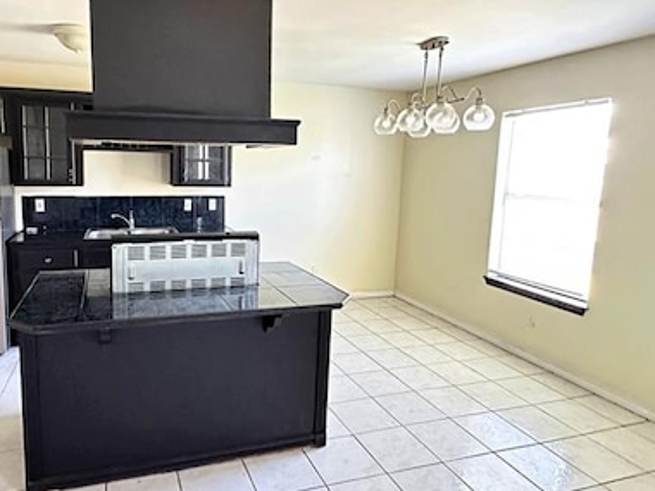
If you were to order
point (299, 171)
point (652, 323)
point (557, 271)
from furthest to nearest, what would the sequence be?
point (299, 171) > point (557, 271) > point (652, 323)

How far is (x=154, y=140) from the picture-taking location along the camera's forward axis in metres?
1.97

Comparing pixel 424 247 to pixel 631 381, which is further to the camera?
pixel 424 247

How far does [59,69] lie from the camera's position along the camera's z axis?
12.2 feet

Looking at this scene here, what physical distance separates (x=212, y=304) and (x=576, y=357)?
9.32 ft

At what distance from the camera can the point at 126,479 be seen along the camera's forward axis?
7.10ft

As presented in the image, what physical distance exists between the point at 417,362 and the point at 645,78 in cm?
243

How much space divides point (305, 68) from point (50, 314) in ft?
10.00

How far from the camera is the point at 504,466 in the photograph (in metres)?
2.66

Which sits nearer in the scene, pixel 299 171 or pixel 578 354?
pixel 578 354

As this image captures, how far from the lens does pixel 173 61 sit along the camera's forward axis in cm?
200

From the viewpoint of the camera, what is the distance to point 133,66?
193 centimetres

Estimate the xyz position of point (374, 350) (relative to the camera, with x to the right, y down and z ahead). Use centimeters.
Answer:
(36, 88, 407)

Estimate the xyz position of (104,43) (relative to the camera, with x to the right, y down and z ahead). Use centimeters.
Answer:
(-99, -89, 187)

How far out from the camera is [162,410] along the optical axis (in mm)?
2232

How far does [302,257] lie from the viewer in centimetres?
514

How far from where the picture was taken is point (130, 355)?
213cm

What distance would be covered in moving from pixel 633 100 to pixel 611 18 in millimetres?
716

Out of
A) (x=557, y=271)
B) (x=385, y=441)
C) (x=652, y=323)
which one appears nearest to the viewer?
(x=385, y=441)

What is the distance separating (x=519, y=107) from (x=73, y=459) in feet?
13.2

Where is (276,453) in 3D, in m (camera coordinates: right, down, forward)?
(-0.29, 1.11, 2.52)

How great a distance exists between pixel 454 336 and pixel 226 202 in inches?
98.8
